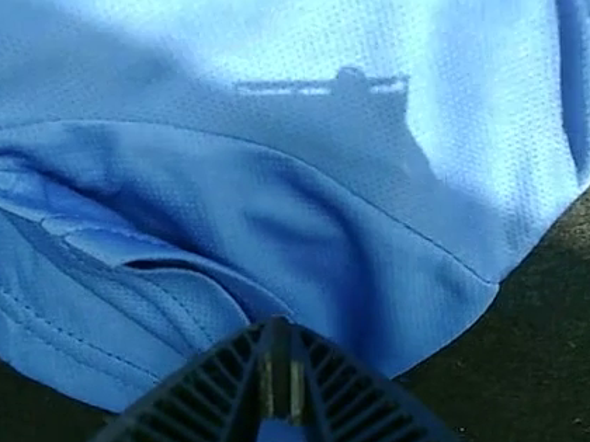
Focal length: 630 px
<question>Which of the two, pixel (576, 141) or pixel (371, 438), is further from the camera? Tell me briefly.</question>
<answer>pixel (576, 141)</answer>
<question>Distance of pixel (52, 205) from the lens? Tell me briefly.</question>
<answer>Estimated at 15.4 cm.</answer>
<question>At what distance from the camera does pixel (385, 145) appear? Tell me briefly.</question>
<answer>That's 14.5 cm.</answer>
<question>Give me the range from the camera to pixel (437, 185). Tell me briefly.</question>
<answer>14.7 cm.</answer>
